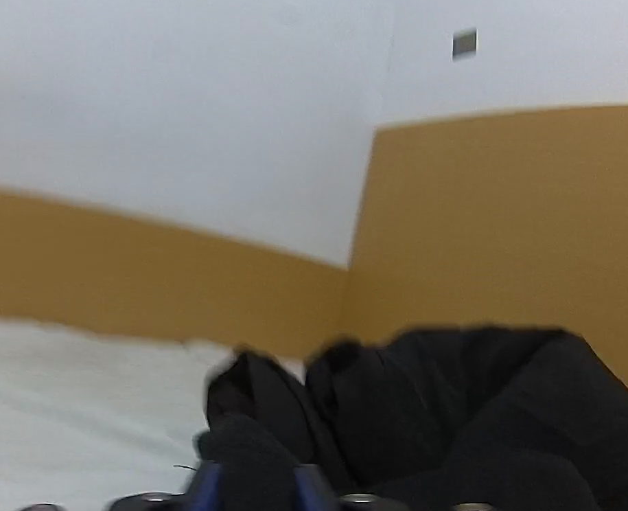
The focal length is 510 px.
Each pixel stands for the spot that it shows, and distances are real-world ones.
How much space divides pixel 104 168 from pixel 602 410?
86.2cm

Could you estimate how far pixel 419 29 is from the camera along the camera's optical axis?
1.267m

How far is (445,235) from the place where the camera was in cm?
103.1

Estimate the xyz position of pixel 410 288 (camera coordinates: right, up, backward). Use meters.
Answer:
(0.204, -0.066, -1.070)

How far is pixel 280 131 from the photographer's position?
1125mm

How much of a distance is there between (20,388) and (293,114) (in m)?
0.868

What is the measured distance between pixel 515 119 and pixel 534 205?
7.58 inches

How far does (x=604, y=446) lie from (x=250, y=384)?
26.6 centimetres

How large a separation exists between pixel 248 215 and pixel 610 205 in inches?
28.15

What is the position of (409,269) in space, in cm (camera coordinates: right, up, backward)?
(20.4, -2.7, -108.9)

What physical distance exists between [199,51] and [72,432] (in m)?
0.836

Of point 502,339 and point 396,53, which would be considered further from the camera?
point 396,53

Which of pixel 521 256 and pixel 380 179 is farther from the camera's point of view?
pixel 380 179

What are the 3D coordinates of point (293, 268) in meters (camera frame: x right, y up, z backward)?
(-0.046, -0.030, -1.156)

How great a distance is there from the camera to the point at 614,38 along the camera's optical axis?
827 mm

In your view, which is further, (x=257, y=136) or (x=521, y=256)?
(x=257, y=136)

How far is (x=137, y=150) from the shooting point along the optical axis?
92.2 centimetres

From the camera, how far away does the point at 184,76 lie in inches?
38.37

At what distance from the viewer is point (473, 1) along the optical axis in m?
1.136

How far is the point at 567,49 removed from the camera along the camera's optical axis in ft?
2.989

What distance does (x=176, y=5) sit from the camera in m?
0.952

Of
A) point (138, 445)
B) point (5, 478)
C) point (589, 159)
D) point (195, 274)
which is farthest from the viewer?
point (195, 274)

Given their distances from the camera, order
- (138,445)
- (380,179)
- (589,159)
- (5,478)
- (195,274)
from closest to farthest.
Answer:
1. (5,478)
2. (138,445)
3. (589,159)
4. (195,274)
5. (380,179)
